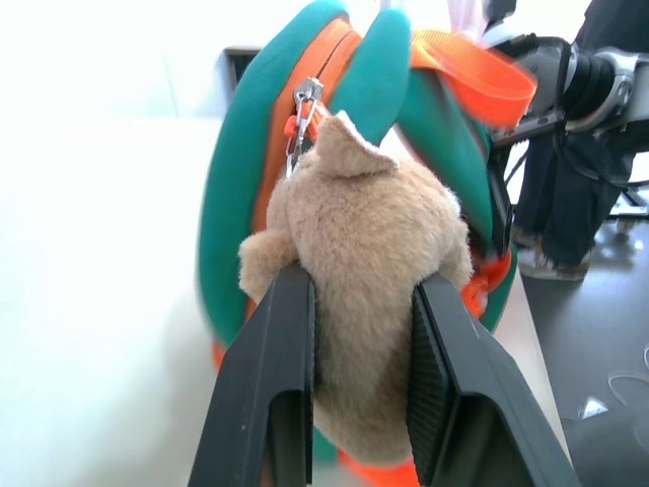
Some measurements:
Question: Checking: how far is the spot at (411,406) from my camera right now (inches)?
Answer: 2.9 inches

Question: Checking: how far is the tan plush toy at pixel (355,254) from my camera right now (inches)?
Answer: 3.0 inches

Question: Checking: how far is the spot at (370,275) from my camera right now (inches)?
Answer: 3.0 inches

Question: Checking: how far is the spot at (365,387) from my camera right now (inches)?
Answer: 3.0 inches

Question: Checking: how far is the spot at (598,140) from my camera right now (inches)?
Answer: 13.3 inches

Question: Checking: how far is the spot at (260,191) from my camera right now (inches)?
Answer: 6.0 inches

